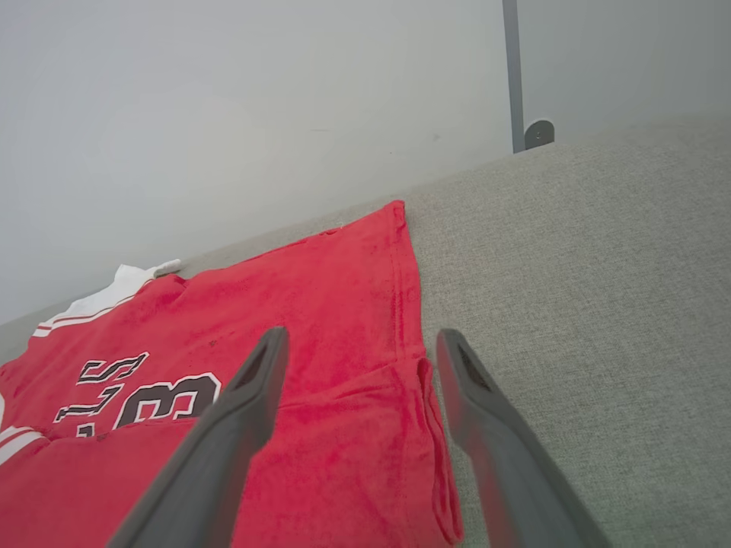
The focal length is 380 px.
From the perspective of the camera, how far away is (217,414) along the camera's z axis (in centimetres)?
7.5

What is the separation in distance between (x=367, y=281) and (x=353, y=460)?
5.12 inches

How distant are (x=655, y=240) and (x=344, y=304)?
21.0 centimetres

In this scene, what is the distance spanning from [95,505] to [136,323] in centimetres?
16.4

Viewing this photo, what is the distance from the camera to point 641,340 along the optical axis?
197mm

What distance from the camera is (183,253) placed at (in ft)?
2.101

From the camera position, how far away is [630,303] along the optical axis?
0.214 metres

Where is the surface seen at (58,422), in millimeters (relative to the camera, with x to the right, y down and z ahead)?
(-243, 117, 285)

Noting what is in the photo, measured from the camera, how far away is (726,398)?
0.551 ft

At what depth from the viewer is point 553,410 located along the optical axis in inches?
7.39

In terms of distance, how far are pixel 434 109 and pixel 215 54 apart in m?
0.285

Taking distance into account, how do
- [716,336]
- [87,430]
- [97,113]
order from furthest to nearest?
[97,113]
[87,430]
[716,336]

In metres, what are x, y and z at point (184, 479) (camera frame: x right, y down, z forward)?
(-0.031, 0.035, 0.063)

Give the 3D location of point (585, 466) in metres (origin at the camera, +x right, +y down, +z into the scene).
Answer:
(0.099, 0.087, 0.167)

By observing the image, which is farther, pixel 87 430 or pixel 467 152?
pixel 467 152

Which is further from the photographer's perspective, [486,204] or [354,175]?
[354,175]

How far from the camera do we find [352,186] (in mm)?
576

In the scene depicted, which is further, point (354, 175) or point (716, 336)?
point (354, 175)

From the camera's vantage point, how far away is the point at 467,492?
0.581 ft

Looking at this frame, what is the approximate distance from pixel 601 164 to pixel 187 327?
38.0 centimetres

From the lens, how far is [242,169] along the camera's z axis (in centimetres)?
54.8

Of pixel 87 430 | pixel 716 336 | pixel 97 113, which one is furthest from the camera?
pixel 97 113

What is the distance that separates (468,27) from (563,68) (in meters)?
0.139
